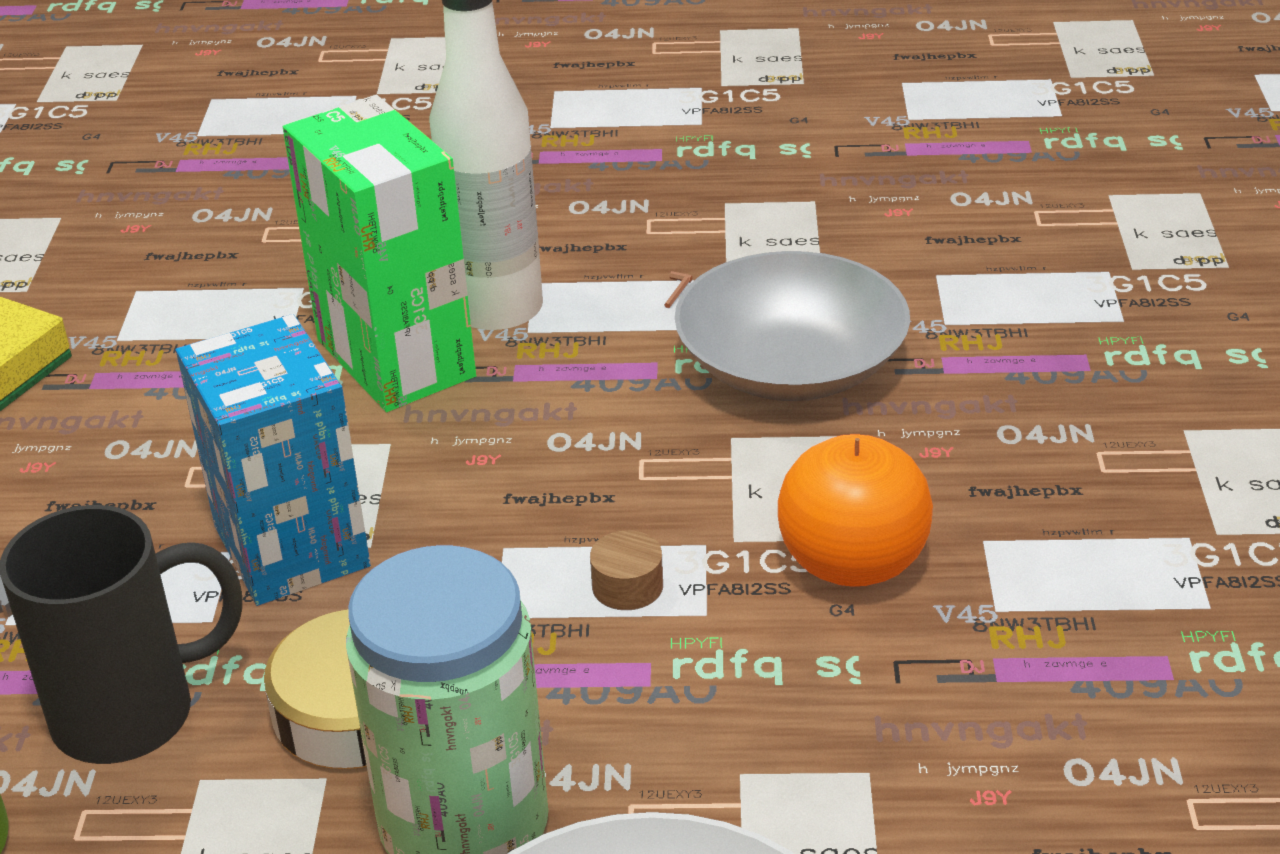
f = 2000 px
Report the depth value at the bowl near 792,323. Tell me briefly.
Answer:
Roughly 125.8 cm from the viewpoint.
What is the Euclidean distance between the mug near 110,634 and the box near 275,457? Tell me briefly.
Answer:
Somewhere around 13.4 cm.
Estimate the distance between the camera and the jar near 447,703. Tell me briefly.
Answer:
Close to 84.3 cm.
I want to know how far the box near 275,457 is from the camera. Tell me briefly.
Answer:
Roughly 102.6 cm from the viewpoint.
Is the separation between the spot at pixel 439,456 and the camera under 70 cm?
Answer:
No.
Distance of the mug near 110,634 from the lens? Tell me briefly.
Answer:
Estimated at 94.0 cm.
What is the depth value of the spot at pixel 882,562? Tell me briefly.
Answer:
I'd estimate 103.1 cm.
